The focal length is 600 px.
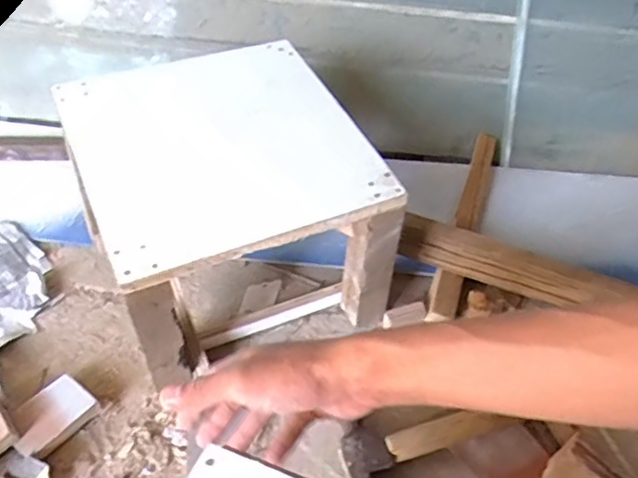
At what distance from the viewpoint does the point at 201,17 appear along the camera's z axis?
883 mm

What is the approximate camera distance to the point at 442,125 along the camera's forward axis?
0.94 metres

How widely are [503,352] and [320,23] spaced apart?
66.8cm

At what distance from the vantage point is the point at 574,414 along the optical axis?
0.34m

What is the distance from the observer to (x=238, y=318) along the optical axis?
72.7cm

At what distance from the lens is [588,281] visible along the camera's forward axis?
2.349 ft

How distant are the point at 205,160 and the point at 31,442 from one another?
1.122 ft

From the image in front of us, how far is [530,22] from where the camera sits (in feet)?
2.87

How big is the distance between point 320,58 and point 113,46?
0.31 metres

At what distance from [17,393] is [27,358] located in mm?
49

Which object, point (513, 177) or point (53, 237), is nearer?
point (53, 237)

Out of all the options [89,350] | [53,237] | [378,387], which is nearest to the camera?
[378,387]

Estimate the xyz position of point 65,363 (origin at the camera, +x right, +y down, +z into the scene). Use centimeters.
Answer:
(-27.9, 13.7, 67.9)

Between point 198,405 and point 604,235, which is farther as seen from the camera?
point 604,235

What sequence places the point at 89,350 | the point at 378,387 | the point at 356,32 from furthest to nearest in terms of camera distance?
1. the point at 356,32
2. the point at 89,350
3. the point at 378,387

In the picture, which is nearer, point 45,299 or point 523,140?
point 45,299

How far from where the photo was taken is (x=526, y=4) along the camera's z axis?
85.5cm

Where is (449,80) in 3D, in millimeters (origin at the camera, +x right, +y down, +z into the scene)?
(200, -244, 910)

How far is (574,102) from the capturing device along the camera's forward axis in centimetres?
95.4

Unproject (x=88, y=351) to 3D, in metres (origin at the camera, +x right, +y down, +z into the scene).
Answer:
(-0.260, 0.127, 0.694)

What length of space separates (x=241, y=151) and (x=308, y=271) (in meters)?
0.18

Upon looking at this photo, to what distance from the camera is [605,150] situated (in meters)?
0.95

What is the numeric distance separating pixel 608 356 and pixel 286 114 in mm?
458
